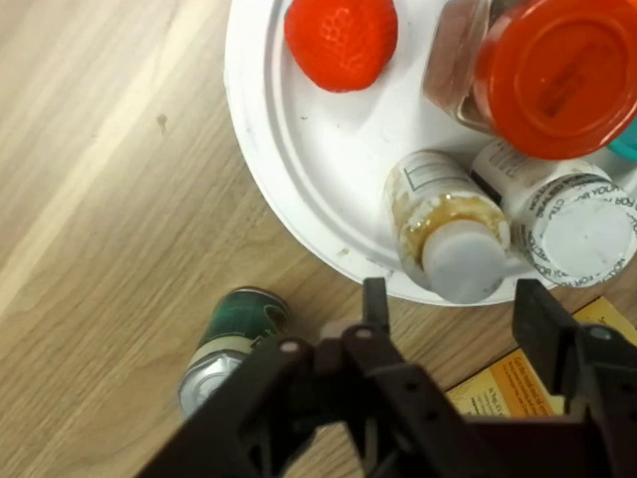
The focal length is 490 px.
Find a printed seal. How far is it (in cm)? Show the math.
Location: (559, 206)
Opposite edges: (534, 195), (625, 265)
Size in pixels = sqrt((625 - 534)^2 + (265 - 195)^2) = 115 px
Actual size: about 4.0 cm
Depth = focal length * actual size / size in pixels = 490 * 4.0 / 115 = 17.0 cm
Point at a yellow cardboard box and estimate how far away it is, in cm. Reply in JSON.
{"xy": [507, 392], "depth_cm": 26.6}
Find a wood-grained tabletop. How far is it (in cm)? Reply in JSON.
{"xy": [70, 265], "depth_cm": 25.9}
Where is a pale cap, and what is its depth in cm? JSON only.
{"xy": [466, 263], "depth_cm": 15.8}
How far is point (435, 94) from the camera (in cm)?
19.3
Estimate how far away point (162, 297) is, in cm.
26.8
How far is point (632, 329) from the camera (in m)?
0.245
